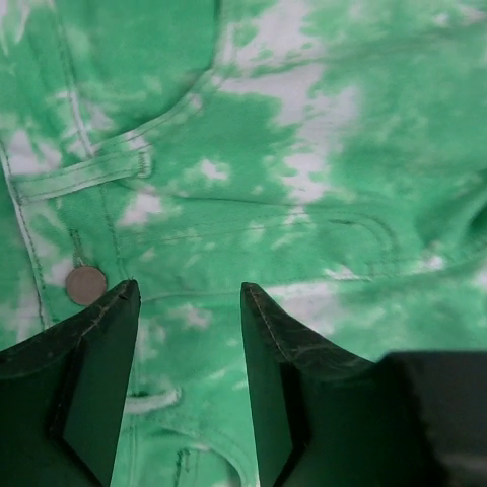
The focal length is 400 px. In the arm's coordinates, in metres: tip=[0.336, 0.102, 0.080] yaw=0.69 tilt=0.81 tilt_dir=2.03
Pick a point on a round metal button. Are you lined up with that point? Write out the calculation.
Round metal button: at (84, 285)
Spot straight below the gripper: (172, 274)
Offset right in the picture ≈ -0.041 m
Offset up in the picture ≈ -0.004 m
Picture right, in the arm's axes = (cos(yaw), sin(yaw)) = (cos(0.69), sin(0.69)) = (0.771, 0.637)
Picture up, in the arm's axes = (-sin(yaw), cos(yaw)) = (-0.637, 0.771)
Move = offset right × picture right + offset up × picture up = -0.041 × (0.771, 0.637) + (-0.004) × (-0.637, 0.771) = (-0.029, -0.029) m
New position = tip + move = (0.336, 0.102) + (-0.029, -0.029) = (0.307, 0.073) m
Distance to move = √((-0.029)² + (-0.029)²) = 0.041 m
Lined up (within 0.02 m)? 0.041 ≥ 0.02, so no
